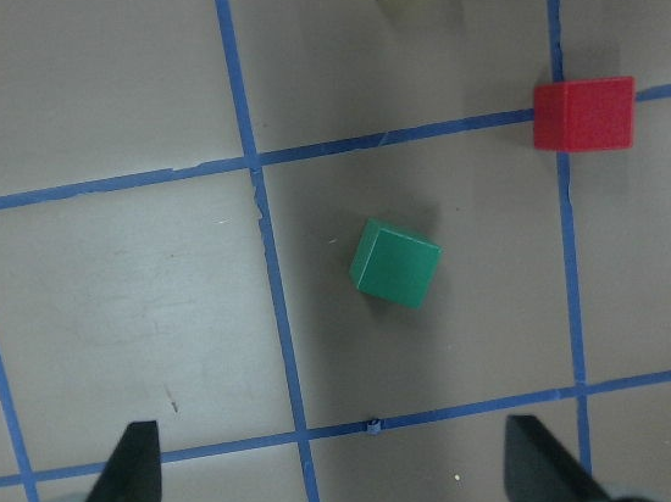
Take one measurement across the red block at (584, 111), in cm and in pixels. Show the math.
Actual size ≈ 4.8 cm
Edges: (582, 80), (587, 150)
Apparent size = √((587 − 582)² + (150 − 80)²) = 70 px
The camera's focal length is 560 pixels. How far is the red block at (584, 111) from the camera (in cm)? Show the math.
Depth = focal length × actual size ÷ apparent size = 560 × 4.8 ÷ 70 = 38.4 cm
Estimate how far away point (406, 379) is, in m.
0.477
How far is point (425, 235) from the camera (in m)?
0.454
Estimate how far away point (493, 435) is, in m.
0.487
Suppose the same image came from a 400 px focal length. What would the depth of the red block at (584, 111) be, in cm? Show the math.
Depth = focal length × actual size ÷ apparent size = 400 × 4.8 ÷ 70 = 27.4 cm
